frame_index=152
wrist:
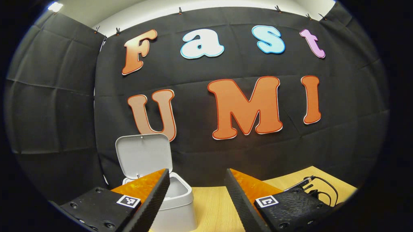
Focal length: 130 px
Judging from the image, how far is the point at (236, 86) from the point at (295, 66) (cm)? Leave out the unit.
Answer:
38.1
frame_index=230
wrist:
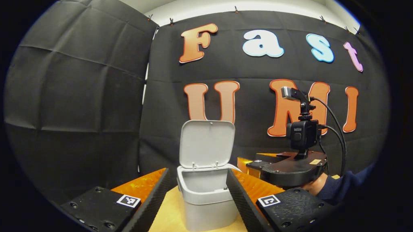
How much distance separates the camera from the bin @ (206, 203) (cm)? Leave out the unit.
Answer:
25.6
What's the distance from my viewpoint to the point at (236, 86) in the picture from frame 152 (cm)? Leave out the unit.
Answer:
58.1
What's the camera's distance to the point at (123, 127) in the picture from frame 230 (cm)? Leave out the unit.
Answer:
66.3
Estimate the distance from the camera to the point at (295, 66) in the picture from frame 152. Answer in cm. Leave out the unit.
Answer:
53.7
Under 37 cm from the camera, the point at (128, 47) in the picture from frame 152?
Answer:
no
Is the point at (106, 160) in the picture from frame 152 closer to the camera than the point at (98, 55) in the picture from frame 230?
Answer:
no
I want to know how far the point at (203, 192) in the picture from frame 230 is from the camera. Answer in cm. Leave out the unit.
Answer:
26.0
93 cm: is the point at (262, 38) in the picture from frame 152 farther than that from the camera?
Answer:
no
